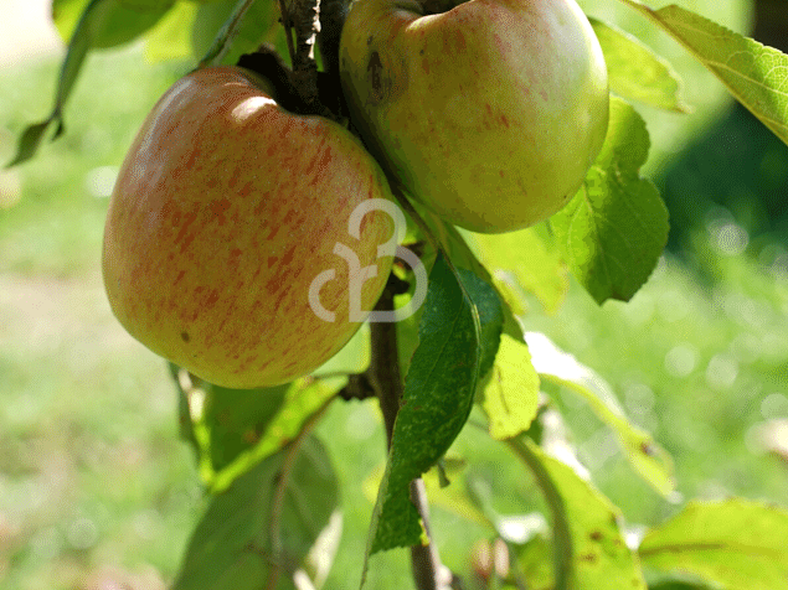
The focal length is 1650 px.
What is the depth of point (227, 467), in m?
0.534
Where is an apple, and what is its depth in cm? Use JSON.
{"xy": [245, 233], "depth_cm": 39.1}
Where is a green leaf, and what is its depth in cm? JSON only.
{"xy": [429, 400], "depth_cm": 38.1}
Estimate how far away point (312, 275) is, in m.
0.393
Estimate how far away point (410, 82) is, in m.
0.389
